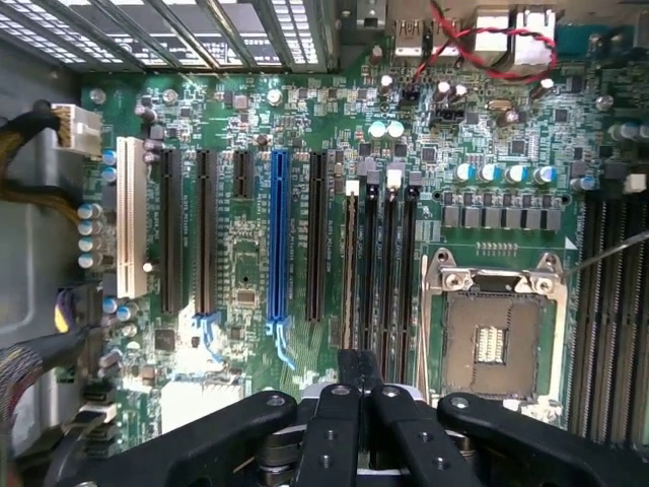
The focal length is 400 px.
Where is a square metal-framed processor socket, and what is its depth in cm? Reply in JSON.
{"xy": [496, 340], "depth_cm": 21.5}
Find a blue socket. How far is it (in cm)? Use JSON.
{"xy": [279, 238], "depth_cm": 21.3}
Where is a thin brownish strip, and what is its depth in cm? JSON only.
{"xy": [350, 266], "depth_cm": 21.4}
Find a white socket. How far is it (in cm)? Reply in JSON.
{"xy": [130, 217], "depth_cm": 21.0}
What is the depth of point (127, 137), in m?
0.22
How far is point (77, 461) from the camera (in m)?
0.22
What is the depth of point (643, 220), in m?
0.20
